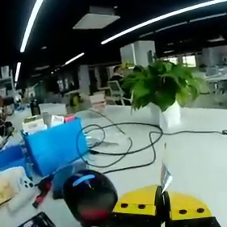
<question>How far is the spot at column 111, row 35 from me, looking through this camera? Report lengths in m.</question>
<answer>5.023</answer>
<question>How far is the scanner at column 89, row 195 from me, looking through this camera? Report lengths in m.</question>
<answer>0.240</answer>
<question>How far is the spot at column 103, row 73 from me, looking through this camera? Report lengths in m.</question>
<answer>6.009</answer>
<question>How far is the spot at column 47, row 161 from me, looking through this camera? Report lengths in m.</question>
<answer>0.554</answer>
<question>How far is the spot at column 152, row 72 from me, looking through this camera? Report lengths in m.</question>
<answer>0.683</answer>
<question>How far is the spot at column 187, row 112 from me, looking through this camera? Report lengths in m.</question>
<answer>0.908</answer>
